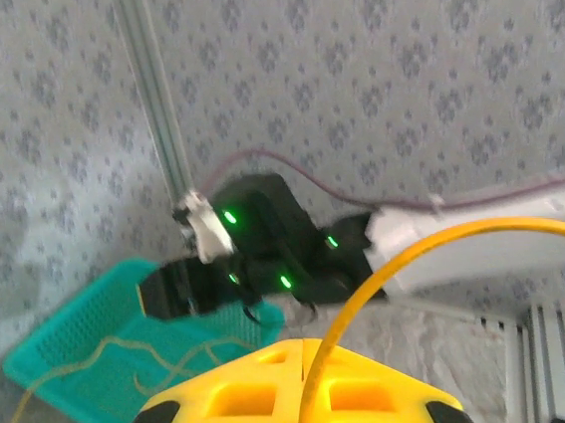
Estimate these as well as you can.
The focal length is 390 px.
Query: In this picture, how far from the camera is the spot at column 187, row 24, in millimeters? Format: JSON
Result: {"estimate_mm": 669}
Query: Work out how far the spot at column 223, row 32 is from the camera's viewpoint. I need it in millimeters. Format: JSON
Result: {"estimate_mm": 651}
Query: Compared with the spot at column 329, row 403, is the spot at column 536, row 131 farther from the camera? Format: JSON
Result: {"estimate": true}
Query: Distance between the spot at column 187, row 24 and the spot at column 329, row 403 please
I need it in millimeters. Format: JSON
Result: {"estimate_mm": 719}
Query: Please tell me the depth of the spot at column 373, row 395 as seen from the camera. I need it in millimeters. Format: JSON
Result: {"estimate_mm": 70}
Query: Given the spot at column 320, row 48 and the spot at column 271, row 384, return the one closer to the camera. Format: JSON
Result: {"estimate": "spot at column 271, row 384"}
